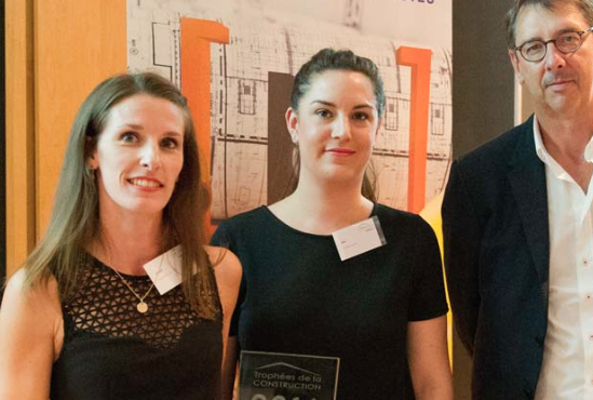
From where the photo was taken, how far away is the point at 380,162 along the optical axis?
9.29ft

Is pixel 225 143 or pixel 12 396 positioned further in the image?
pixel 225 143

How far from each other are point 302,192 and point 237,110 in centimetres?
58

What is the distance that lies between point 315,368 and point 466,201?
0.77 m

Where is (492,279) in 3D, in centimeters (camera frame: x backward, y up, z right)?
(-229, -21, 51)

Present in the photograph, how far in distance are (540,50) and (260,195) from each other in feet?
3.08

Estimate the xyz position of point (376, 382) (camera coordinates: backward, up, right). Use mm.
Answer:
(-2038, -425, 187)

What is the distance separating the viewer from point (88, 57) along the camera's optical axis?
2737mm

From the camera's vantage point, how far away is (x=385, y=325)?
2.03 metres

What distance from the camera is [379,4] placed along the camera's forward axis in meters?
2.88

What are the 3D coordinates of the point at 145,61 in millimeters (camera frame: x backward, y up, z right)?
(-2525, 390, -425)

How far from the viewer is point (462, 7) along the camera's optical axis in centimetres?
362

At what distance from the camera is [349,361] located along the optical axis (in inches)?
79.3

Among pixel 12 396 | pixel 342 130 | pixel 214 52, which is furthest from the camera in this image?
pixel 214 52

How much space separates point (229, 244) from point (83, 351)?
55 cm

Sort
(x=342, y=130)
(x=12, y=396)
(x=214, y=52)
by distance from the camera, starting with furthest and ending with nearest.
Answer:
(x=214, y=52)
(x=342, y=130)
(x=12, y=396)

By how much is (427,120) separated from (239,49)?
27.1 inches

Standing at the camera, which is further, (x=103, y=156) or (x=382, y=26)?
(x=382, y=26)

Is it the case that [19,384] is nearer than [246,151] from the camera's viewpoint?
Yes

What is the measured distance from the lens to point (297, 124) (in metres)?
2.18

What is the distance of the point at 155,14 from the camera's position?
255 centimetres

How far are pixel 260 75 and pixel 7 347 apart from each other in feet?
4.27

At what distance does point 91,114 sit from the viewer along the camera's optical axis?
1777 millimetres
